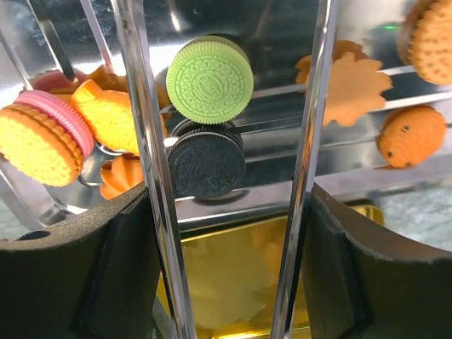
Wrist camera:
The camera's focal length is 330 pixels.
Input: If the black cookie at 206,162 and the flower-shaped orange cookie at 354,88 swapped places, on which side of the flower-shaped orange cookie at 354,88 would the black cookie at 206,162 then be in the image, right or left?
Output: right
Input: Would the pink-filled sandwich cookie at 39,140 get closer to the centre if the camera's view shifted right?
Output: no
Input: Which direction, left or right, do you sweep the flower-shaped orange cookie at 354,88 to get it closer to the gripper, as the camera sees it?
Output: left
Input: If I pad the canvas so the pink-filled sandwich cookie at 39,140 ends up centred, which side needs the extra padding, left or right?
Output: left
